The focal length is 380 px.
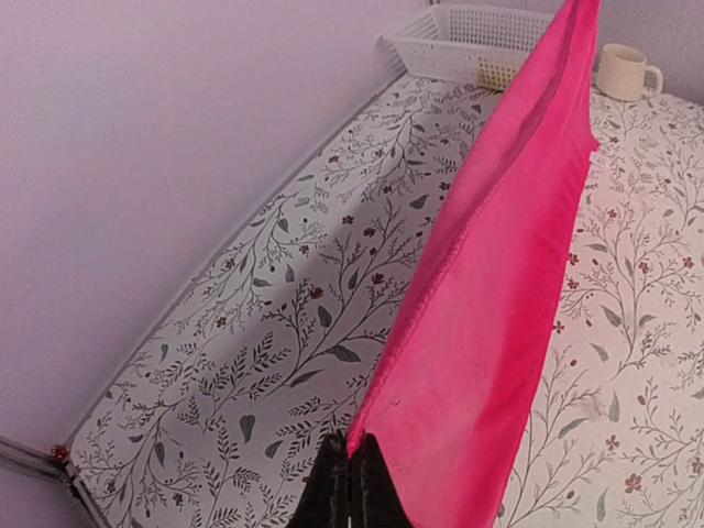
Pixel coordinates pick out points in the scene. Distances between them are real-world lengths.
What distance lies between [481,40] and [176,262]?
0.790 metres

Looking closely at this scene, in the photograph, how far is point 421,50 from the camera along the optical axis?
2.068ft

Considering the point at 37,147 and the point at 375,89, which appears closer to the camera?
the point at 37,147

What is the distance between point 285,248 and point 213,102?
0.221 meters

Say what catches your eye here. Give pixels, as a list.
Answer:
- pink towel (495, 286)

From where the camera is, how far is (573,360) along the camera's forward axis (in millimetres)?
316

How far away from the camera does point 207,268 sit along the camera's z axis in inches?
20.11

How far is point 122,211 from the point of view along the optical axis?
39.7 centimetres

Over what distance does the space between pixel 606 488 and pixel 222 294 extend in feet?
1.599

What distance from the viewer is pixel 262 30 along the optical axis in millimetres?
458

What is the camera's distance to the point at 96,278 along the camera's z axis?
392mm

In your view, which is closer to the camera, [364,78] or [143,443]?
[143,443]

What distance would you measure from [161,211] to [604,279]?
0.546m

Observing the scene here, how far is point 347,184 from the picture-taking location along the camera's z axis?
550mm

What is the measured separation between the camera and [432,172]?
20.63 inches

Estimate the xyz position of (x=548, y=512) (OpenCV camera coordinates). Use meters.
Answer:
(0.171, 0.217, 0.240)

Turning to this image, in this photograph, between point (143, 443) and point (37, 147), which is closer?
point (37, 147)

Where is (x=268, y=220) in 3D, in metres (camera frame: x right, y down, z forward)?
(-0.117, -0.056, 0.540)
